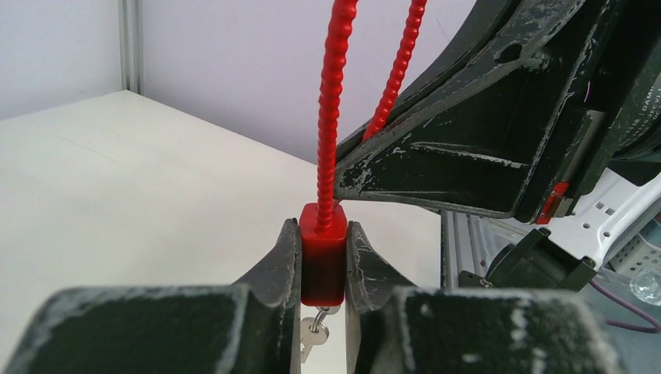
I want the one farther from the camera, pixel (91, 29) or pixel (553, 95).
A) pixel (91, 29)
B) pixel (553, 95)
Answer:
A
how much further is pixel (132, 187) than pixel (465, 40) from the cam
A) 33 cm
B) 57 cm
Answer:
A
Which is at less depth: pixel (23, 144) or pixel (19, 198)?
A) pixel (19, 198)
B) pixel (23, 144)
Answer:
A
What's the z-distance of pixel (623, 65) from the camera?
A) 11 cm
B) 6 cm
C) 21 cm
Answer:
A
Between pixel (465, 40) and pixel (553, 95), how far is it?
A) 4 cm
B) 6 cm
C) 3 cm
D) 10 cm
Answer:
A
